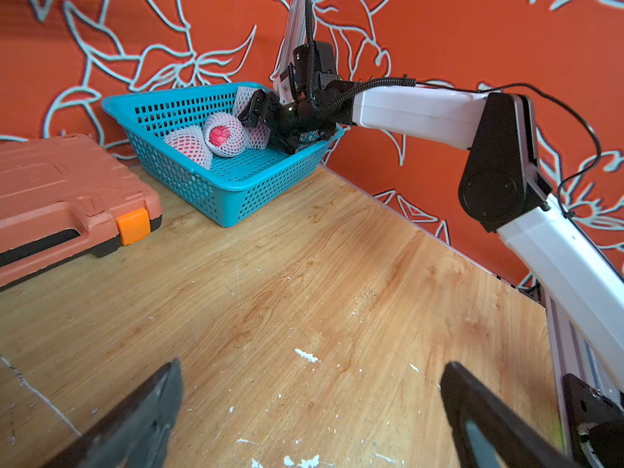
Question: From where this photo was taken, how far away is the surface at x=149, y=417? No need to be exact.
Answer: About 8 cm

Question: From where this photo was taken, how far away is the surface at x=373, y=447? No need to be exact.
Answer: About 26 cm

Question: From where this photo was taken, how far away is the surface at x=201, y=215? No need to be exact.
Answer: About 41 cm

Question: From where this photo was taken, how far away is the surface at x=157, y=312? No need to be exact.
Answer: About 29 cm

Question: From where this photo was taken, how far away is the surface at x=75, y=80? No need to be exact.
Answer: About 36 cm

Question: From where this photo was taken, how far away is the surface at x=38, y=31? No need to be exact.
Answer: About 31 cm

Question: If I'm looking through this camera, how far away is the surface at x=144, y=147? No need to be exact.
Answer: About 38 cm

